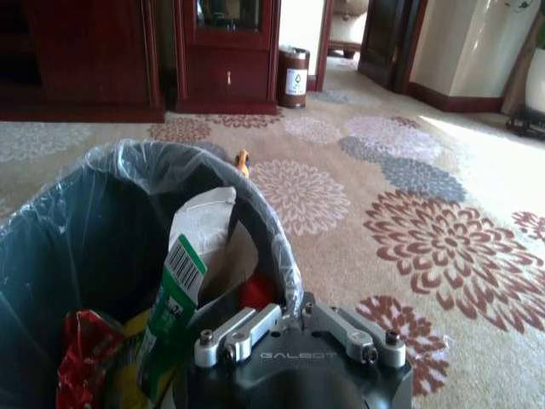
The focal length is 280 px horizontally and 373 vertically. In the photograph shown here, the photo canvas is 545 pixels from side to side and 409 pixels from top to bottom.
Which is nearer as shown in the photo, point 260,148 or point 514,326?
point 514,326

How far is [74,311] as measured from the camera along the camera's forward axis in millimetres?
231

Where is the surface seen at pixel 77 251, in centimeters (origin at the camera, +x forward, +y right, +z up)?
(22.7, -16.3, -2.6)

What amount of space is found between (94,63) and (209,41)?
0.555m

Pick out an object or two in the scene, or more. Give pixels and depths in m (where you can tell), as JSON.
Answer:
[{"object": "red wrapper", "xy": [81, 359]}, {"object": "trash bin", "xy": [101, 221], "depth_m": 0.230}, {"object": "green-white carton", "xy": [183, 273]}]

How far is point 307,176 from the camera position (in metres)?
1.167

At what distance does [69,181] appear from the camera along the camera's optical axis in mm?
212

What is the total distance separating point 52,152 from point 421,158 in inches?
66.14

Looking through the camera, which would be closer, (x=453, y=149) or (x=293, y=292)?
(x=293, y=292)

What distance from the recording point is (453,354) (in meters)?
0.616

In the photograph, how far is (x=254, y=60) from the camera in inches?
62.76

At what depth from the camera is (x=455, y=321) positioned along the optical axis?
68.4 cm

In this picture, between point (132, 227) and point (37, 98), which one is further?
point (37, 98)

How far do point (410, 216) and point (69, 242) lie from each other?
1039 mm

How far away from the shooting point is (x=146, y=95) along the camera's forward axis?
4.566 feet

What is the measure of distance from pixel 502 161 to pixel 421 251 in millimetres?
1097

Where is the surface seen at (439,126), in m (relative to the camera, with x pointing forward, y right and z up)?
(1.912, 1.133, 0.429)

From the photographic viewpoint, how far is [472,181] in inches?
51.16
